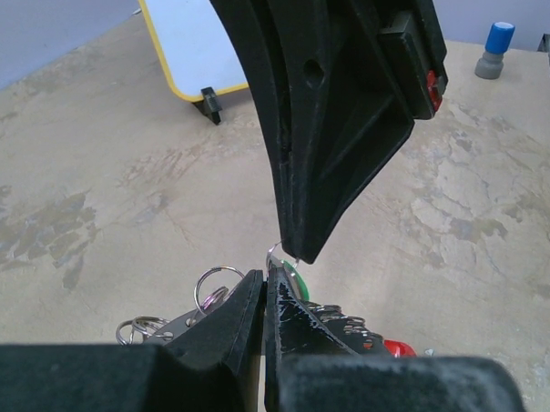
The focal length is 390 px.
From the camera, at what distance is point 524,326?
26.3cm

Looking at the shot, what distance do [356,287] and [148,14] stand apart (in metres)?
0.36

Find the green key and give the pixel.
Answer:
(298,282)

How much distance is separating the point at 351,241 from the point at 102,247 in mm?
211

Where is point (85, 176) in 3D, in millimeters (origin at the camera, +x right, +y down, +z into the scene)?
(-194, -30, 406)

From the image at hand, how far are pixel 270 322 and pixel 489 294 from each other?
0.827ft

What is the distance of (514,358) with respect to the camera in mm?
248

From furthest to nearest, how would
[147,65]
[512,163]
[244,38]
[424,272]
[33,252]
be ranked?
1. [147,65]
2. [512,163]
3. [33,252]
4. [424,272]
5. [244,38]

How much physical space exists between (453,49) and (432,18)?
507mm

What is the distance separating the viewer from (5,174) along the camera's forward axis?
416 millimetres

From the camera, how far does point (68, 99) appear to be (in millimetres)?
523

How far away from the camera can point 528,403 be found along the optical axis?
228 millimetres

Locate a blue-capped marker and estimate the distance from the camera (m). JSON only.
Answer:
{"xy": [493, 53], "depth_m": 0.493}

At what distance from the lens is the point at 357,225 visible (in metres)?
0.34

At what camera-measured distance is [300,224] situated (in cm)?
16.1

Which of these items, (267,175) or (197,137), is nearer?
(267,175)

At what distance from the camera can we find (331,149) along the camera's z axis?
0.526ft

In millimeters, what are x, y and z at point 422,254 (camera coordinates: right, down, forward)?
(120, 39, 313)

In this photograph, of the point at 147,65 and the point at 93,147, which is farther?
the point at 147,65
